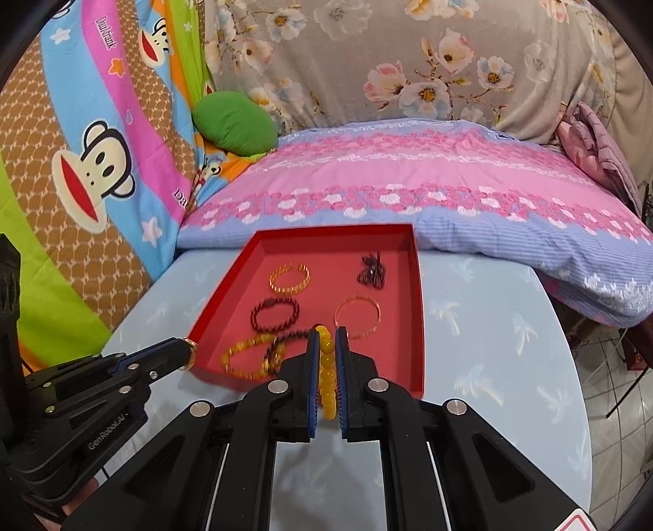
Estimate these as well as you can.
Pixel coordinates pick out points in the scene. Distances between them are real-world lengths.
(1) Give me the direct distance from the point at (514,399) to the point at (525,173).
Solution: About 0.603 metres.
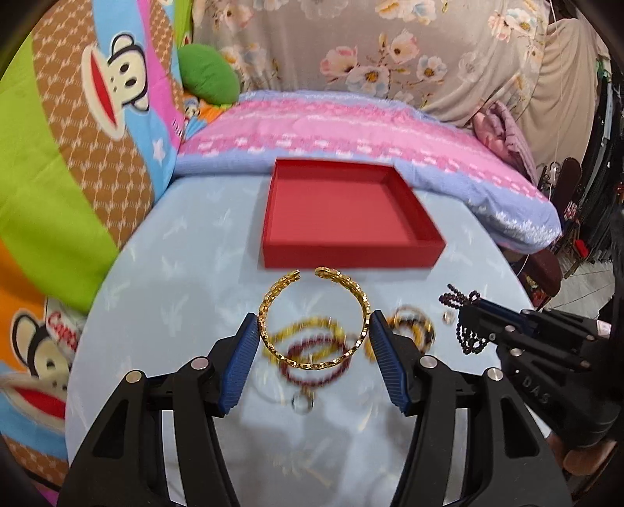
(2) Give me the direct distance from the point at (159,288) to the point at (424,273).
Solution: About 0.367 metres.
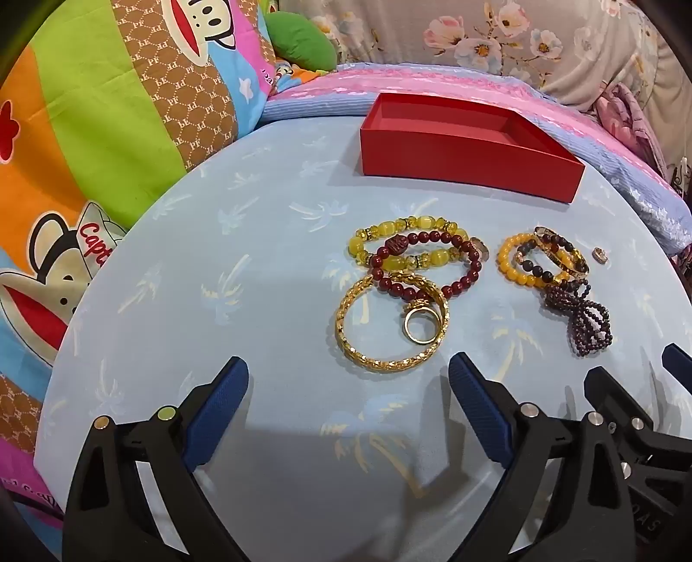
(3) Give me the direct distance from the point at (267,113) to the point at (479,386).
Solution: About 0.565 metres.
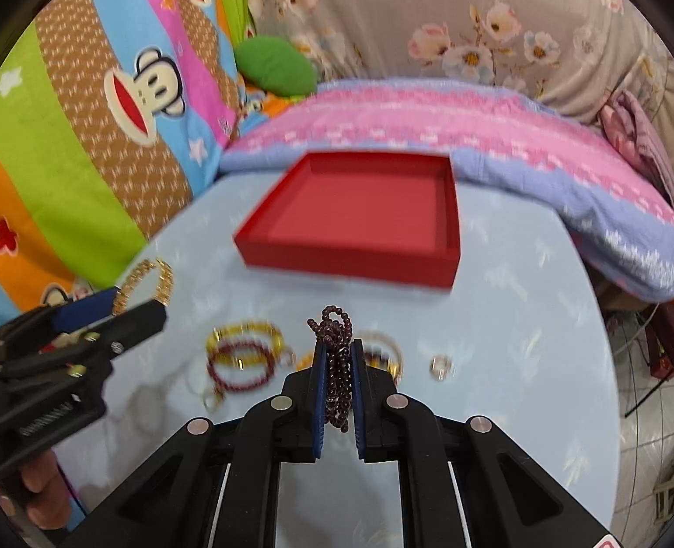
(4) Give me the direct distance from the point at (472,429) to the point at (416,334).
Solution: About 0.178 metres.
